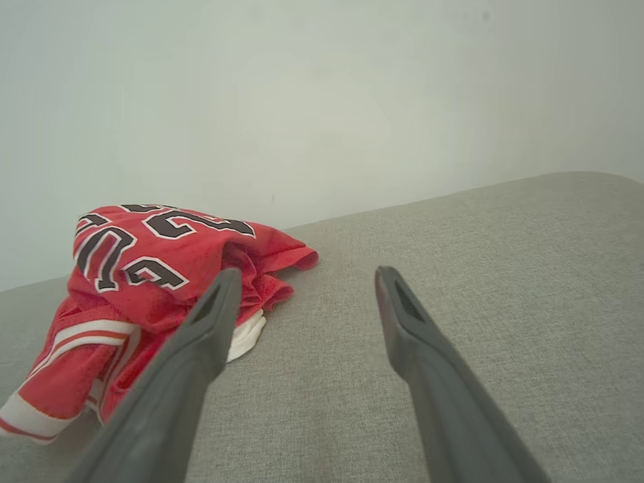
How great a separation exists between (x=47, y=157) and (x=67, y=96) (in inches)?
4.93

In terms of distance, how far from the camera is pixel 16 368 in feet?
0.991

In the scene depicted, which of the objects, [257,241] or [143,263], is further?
[257,241]

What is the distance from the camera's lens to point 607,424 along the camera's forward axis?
15.6 cm

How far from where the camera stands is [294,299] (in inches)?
11.71

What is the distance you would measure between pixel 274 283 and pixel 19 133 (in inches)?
25.11

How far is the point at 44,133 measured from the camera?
60.2 cm

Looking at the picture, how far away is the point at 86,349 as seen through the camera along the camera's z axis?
0.201m

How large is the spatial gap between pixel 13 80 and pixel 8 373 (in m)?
0.533

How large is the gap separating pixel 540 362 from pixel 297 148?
49.5 centimetres

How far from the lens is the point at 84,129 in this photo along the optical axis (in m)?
0.596

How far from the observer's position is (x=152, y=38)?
0.539m

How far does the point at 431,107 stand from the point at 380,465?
0.535 meters

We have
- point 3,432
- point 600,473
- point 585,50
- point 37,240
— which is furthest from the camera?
point 37,240

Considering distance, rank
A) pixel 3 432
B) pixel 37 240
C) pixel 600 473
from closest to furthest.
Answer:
pixel 600 473
pixel 3 432
pixel 37 240

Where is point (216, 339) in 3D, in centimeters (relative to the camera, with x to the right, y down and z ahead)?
(-2.7, 2.5, 8.4)

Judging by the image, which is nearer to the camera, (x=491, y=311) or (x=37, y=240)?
(x=491, y=311)

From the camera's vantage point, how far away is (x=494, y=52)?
20.58 inches

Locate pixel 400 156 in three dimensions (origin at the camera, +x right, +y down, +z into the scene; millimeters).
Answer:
(136, -145, 592)

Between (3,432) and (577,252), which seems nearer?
(3,432)

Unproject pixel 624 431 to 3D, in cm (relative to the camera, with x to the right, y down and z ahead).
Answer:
(14.9, 9.3, 15.2)

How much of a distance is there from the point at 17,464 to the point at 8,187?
2.118 feet

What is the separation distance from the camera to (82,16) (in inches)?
20.89
